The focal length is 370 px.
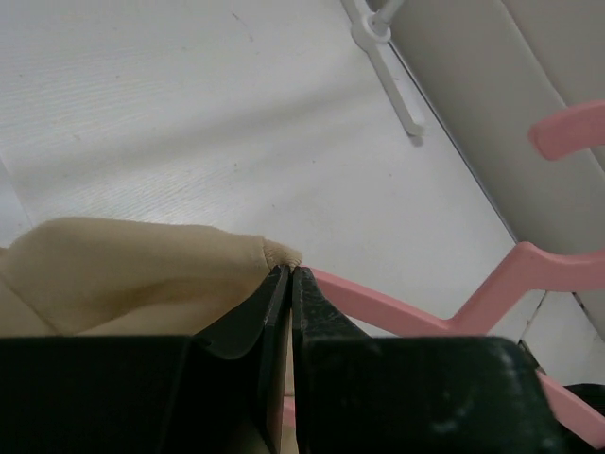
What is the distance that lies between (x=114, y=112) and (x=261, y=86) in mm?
172

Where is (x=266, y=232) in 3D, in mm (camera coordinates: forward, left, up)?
(385, 40, 0)

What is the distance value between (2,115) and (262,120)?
0.238 m

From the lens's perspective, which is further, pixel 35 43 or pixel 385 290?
pixel 385 290

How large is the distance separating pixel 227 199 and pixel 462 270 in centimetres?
35.4

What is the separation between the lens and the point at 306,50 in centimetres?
50.2

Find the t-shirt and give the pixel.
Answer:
[143, 266]

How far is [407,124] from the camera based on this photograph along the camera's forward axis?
21.81 inches

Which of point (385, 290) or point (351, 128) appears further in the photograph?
point (351, 128)

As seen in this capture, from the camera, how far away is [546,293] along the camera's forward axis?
61.7cm

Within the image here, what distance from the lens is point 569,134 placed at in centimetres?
13.6

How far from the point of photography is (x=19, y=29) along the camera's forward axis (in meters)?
0.321

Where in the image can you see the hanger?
[378,305]

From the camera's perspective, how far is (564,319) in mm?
620

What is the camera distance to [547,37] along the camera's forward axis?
0.515 metres

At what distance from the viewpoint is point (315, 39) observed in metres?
0.520

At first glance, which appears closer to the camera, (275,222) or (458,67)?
(275,222)

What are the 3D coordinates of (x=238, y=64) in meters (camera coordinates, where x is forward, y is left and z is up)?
(0.434, 0.078, 0.198)
